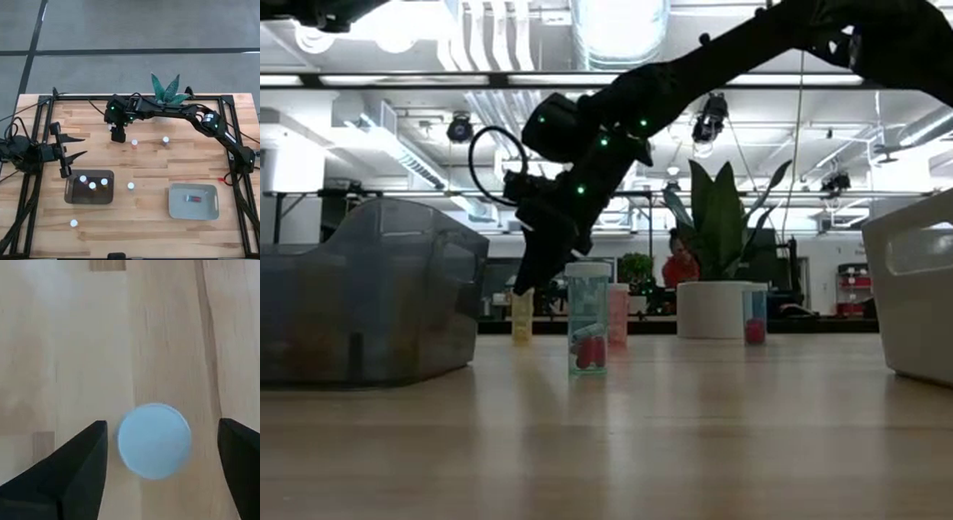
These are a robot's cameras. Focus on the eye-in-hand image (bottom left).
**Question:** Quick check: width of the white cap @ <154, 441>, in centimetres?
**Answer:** About 2.5 cm.

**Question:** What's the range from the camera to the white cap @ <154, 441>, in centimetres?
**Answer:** About 10.2 cm.

